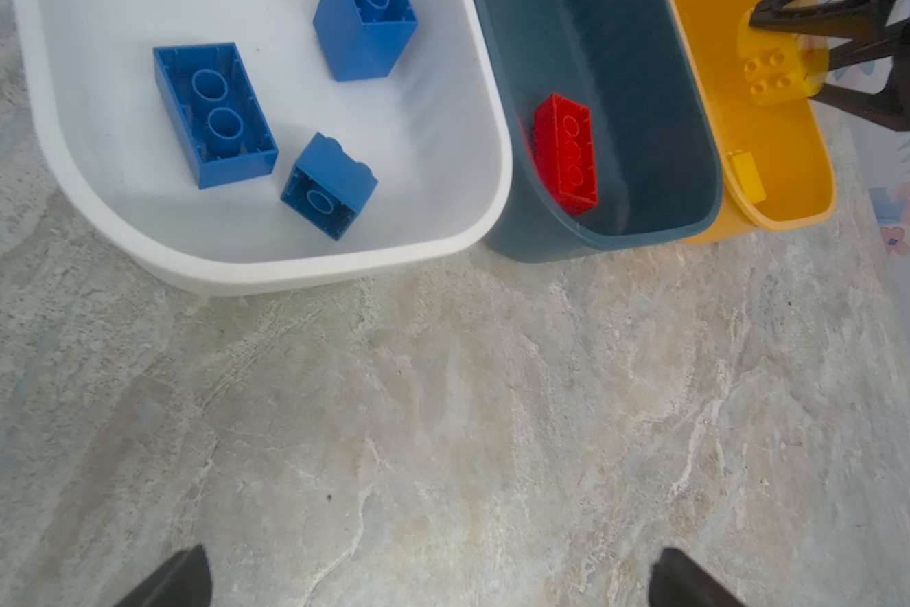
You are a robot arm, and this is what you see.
**Question:** Suppose each object is pasted where the other one was. Is the red lego at column 565, row 145 now to the left or right of the blue brick at column 331, row 182?
(1) right
(2) left
**Answer:** (2) left

**Question:** If the wrist rolled 180 degrees so the camera is upside down, would the blue brick at column 331, row 182 show up to the right or left of the red lego at column 565, row 145?
(1) right
(2) left
**Answer:** (1) right

**Question:** Compared with the red lego at column 565, row 145, does the blue brick at column 331, row 182 need the focus ring turned more toward infinity?
(1) yes
(2) no
**Answer:** (2) no

